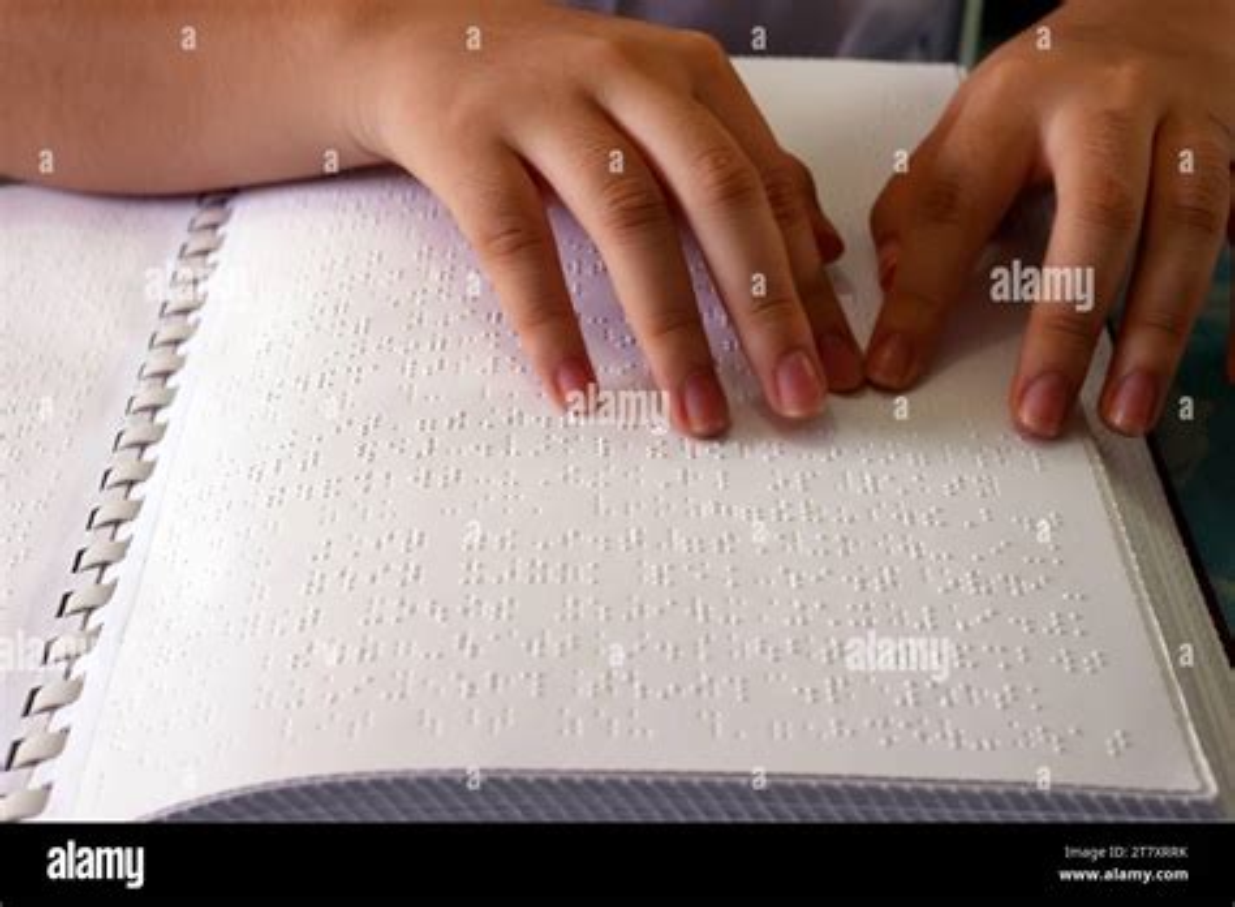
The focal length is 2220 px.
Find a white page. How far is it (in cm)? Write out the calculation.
Pixel: (597, 540)
Edges: (160, 517), (1121, 564)
Size in the image = sqrt((1121 - 160)^2 + (564 - 517)^2) = 962 px
Physical size: about 25.0 cm
Distance from the camera = focal length * physical size / size in the image = 2220 * 25.0 / 962 = 57.7 cm
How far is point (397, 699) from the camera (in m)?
0.544
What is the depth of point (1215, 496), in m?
0.665
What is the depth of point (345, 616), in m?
0.562
